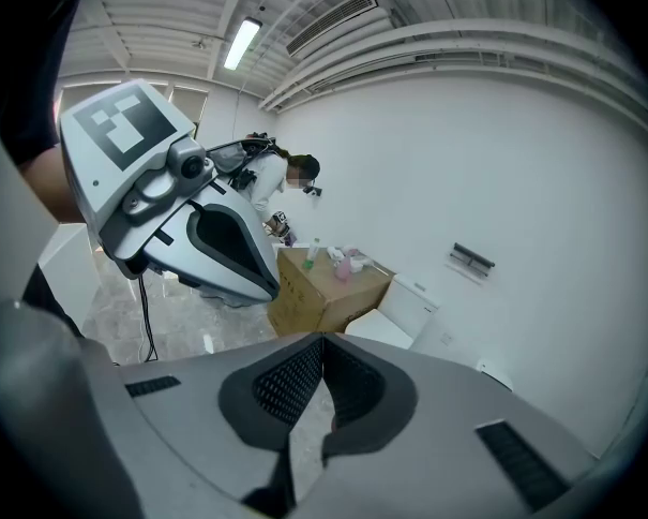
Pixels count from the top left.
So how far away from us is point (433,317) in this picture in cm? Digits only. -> 110
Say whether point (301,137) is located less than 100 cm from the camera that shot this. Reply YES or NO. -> NO.
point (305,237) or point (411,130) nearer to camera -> point (411,130)
